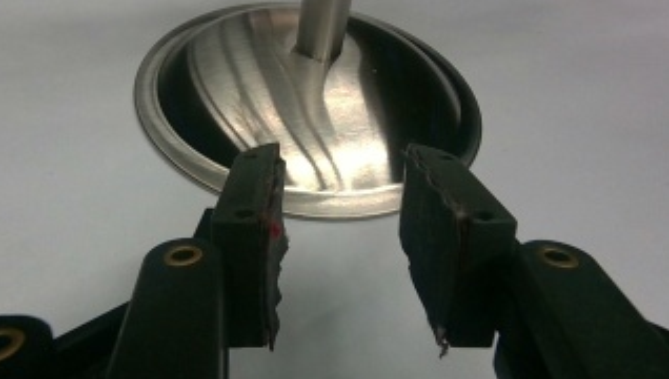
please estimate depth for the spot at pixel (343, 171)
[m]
Around 0.164 meters.
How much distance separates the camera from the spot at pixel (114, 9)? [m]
Around 0.219 meters.
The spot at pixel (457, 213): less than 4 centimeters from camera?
Nope.
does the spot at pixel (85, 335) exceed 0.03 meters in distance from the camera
Yep.
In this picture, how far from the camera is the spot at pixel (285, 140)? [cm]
Around 16.9 centimeters.
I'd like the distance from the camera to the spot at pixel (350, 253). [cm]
Around 14.5 centimeters.
